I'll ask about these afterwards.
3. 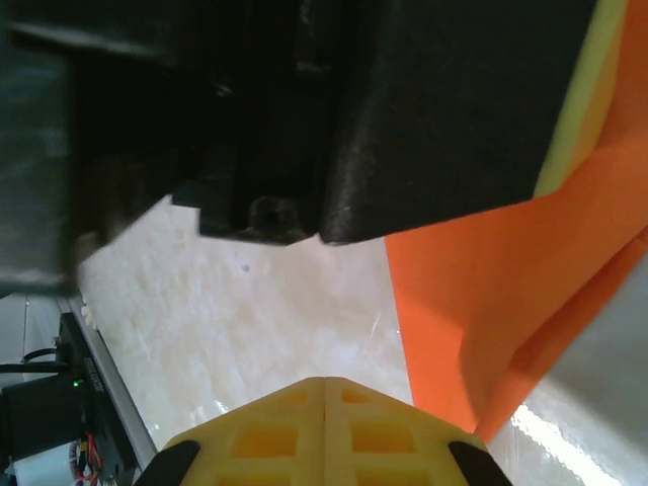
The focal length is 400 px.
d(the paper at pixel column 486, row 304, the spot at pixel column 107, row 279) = 32.1 centimeters.
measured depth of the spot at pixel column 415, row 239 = 12.7 centimeters.
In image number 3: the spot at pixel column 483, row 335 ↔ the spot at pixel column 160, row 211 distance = 21.4 centimeters.
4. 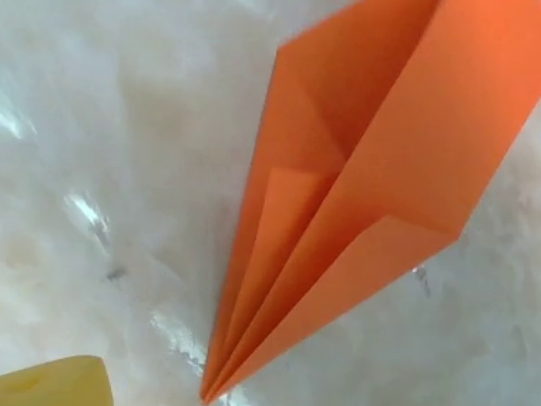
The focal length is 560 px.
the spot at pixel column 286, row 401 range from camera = 22.1 centimeters.
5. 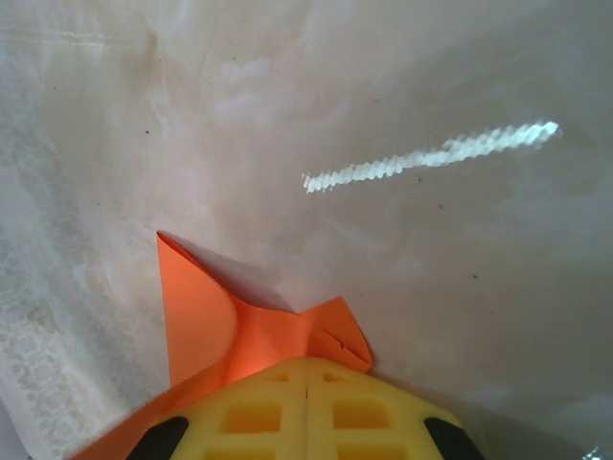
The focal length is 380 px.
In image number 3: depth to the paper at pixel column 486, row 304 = 11.2 centimeters.
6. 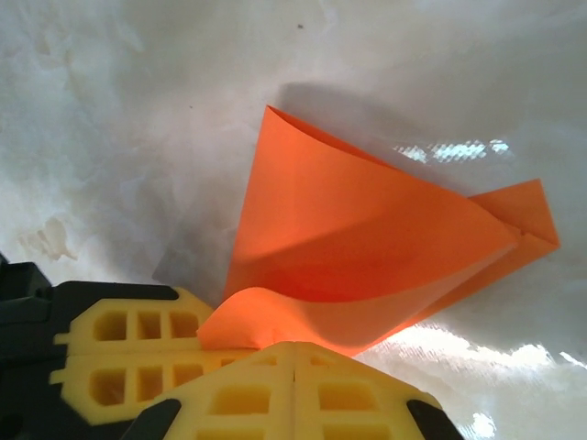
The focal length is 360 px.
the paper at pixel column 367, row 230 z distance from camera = 9.7 centimeters.
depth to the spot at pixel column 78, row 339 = 10.6 centimeters.
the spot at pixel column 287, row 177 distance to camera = 10.8 centimeters.
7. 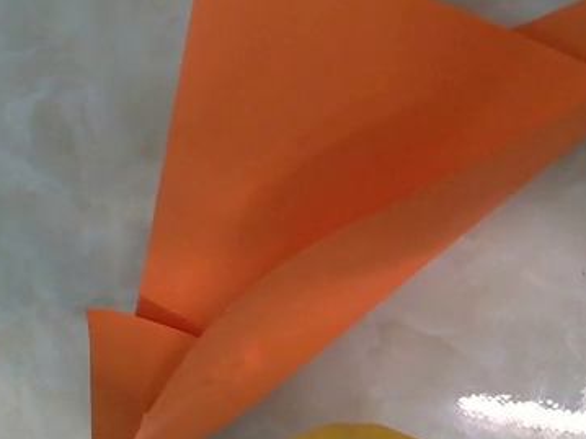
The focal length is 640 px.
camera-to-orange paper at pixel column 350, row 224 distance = 13.1 centimeters.
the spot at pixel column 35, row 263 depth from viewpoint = 21.9 centimeters.
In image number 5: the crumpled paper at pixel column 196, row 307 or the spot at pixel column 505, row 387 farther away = The crumpled paper at pixel column 196, row 307.
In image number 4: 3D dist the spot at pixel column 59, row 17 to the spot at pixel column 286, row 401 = 15.7 centimeters.
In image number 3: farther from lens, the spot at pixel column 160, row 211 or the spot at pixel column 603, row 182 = The spot at pixel column 160, row 211.
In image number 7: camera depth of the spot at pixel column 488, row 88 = 12.0 centimeters.
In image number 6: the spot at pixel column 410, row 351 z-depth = 10.7 centimeters.
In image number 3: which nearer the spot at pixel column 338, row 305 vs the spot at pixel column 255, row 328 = The spot at pixel column 338, row 305.
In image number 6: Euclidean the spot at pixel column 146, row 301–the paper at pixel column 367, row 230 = 8.1 centimeters.
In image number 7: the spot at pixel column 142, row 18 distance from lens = 16.7 centimeters.
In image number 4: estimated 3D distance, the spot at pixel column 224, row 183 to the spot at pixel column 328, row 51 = 6.5 centimeters.
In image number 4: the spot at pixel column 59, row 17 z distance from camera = 17.9 centimeters.
